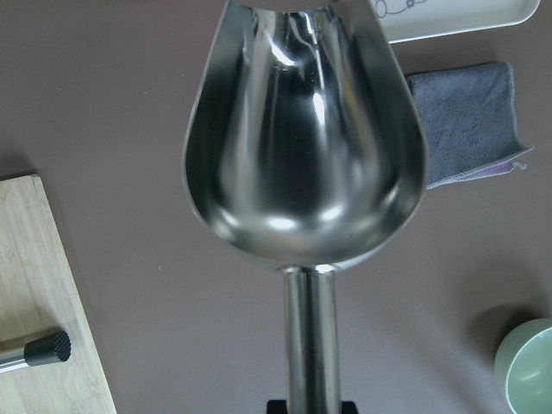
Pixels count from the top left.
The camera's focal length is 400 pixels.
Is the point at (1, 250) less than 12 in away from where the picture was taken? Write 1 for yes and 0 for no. 0
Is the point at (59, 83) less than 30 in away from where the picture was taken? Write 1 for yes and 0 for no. 1
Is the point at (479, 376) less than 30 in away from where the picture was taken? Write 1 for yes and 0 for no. 1
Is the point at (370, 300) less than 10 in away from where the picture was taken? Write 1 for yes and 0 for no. 0
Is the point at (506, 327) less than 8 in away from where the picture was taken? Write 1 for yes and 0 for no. 0
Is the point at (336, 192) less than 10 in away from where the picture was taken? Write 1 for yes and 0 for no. 1
